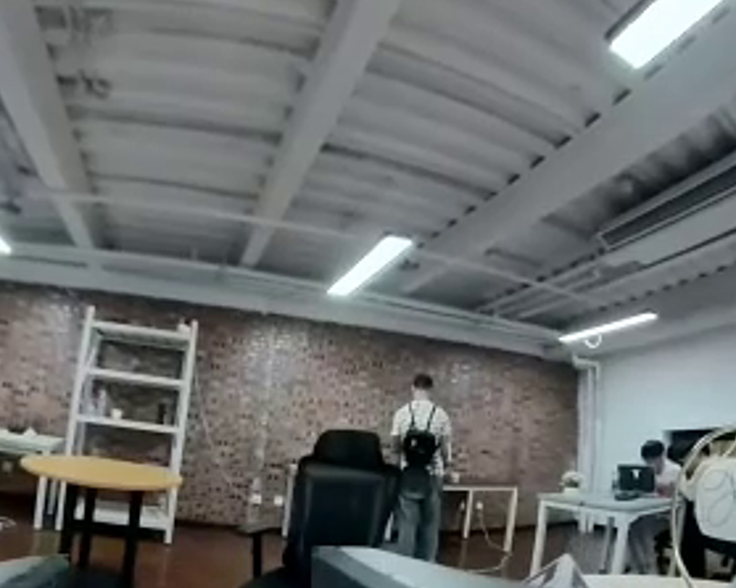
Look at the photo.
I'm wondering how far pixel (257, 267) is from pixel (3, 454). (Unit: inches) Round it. 138 in
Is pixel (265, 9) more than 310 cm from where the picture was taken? no
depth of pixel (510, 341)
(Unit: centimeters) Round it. 602 cm
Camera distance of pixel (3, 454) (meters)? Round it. 2.61 m
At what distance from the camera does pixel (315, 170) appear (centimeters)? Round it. 307 cm
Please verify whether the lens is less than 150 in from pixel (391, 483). yes
